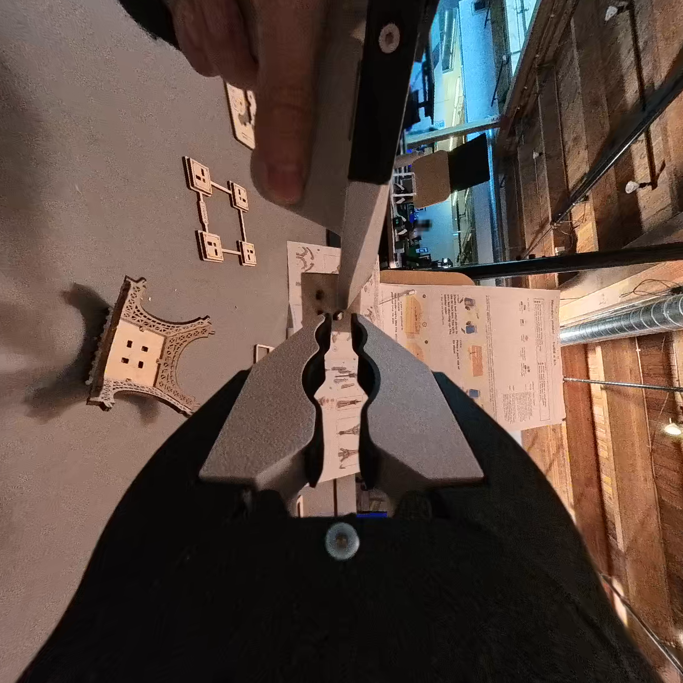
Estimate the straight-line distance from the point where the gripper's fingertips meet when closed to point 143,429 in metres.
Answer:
0.16

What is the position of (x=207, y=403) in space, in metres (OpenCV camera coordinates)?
(-0.038, 0.018, 0.082)

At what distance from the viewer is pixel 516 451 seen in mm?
69

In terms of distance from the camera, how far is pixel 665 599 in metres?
3.30

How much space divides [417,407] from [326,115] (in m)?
0.11

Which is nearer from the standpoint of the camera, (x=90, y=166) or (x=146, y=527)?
(x=146, y=527)

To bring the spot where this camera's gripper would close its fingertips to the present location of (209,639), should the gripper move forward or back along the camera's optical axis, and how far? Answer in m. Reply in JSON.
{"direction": "back", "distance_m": 0.113}

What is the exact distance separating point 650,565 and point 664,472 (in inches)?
45.15

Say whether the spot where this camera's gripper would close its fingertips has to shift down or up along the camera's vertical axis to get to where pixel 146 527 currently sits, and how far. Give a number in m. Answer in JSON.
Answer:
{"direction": "down", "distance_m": 0.050}

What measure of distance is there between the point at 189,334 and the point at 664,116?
15.058ft

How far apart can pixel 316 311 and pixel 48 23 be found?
0.691 ft

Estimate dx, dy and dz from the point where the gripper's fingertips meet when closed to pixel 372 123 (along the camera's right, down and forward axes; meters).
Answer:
(0.010, -0.057, -0.059)

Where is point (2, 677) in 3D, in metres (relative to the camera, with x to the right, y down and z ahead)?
(-0.147, 0.146, 0.124)

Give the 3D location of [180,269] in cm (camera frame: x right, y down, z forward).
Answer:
(-12.9, -5.8, 23.1)

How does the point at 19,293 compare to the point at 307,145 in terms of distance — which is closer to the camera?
the point at 307,145

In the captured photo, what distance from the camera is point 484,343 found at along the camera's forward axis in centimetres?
56.5

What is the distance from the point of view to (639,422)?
354.9 cm

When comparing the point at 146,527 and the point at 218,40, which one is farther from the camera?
the point at 218,40

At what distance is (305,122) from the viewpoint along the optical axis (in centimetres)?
10.3

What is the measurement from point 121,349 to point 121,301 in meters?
0.04

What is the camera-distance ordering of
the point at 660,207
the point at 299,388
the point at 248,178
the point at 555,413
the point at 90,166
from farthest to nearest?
the point at 660,207, the point at 555,413, the point at 248,178, the point at 90,166, the point at 299,388

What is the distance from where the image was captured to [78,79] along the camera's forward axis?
166mm

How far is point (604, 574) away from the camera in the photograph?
4332mm

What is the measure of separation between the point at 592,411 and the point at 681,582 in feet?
7.23

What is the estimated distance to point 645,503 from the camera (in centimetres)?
346.0

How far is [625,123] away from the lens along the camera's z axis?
3.60 meters

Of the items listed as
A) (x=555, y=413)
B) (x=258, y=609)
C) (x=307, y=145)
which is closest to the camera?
(x=258, y=609)
